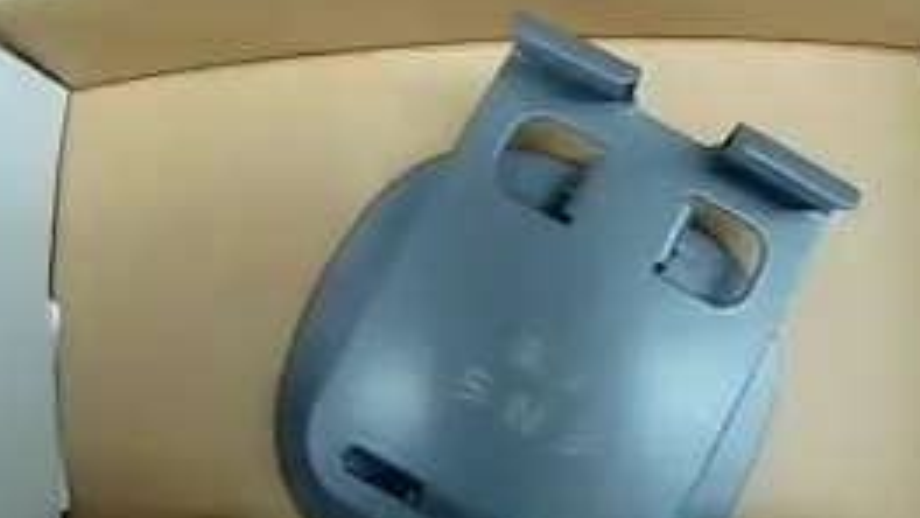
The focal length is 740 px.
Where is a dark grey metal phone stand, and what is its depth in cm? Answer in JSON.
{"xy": [529, 358], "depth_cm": 11.0}
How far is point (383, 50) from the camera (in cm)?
13.0
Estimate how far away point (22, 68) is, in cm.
11.3
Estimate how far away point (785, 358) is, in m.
0.127
